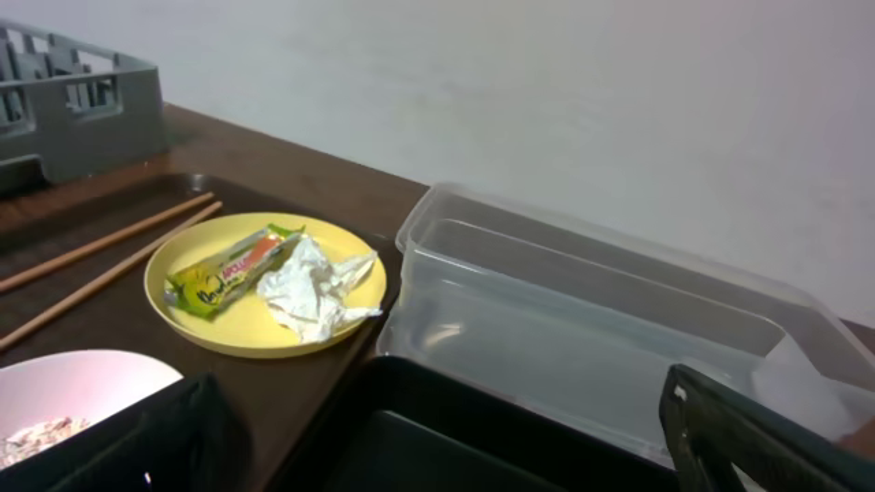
Centering the tool tip on the black tray @ (278, 390) calls for a sideways translation of 4.0 inches left.
The separation between the fingertips and the round yellow plate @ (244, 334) measures 10.3 inches.
Laterally, the thin wooden chopstick @ (141, 254) lies away from the gripper tips by 9.6 inches left.
The range from the camera to the thin wooden chopstick @ (141, 254) is 14.4 inches.
The gripper's remaining advance to be level with the black tray @ (278, 390) is 5.8 inches.
